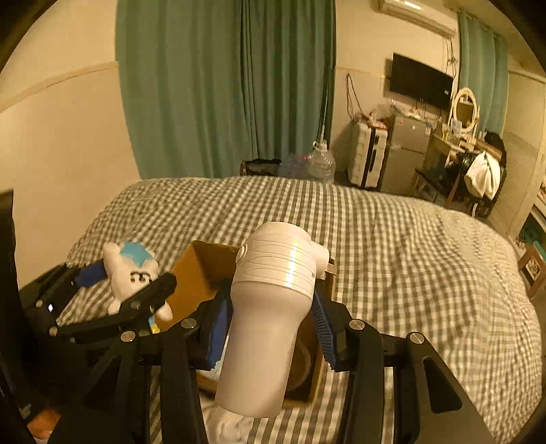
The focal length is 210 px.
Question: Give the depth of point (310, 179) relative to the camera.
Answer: 1.708 m

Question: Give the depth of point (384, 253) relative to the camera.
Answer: 0.380 m

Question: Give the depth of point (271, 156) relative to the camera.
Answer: 2.403 m

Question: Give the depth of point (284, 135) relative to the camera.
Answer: 2.215 m

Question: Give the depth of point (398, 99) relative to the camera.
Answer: 1.562 m

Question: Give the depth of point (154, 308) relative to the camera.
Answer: 0.115 m

